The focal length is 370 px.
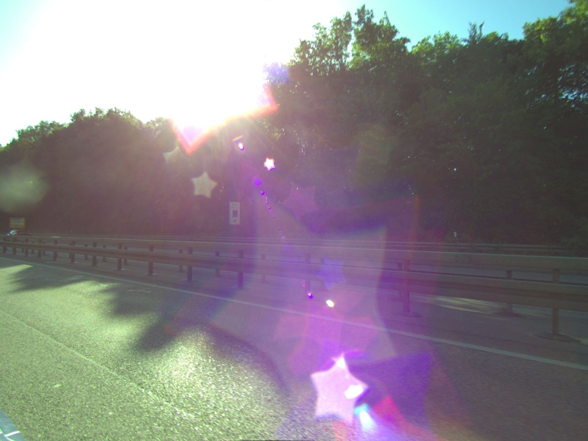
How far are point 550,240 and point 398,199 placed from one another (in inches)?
311

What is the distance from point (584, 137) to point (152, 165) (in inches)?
1512

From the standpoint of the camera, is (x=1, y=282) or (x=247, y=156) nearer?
(x=1, y=282)

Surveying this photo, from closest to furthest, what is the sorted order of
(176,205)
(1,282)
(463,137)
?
(1,282)
(463,137)
(176,205)

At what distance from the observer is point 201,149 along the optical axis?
32.7 m

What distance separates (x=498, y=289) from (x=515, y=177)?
17609 millimetres

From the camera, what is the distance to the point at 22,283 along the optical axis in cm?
919

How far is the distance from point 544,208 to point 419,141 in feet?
24.5

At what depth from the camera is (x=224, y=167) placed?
3354cm

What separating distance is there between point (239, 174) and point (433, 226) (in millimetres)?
17914

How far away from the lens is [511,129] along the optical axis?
18.7 m

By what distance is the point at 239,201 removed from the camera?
33520mm

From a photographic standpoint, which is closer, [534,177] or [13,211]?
[534,177]

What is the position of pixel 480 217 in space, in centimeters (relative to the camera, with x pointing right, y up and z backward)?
(1012, 18, -2056)

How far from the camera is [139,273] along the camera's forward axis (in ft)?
39.0

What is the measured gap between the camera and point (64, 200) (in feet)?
168

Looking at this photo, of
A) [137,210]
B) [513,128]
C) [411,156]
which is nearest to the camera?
[513,128]

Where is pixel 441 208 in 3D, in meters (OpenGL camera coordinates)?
(8.90, 0.68, -22.84)

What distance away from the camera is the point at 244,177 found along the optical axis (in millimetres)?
33797

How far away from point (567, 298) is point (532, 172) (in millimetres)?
16152

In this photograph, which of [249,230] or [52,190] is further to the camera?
[52,190]

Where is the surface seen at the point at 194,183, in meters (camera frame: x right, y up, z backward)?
(-9.83, 3.61, -35.82)

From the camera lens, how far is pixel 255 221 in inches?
1226
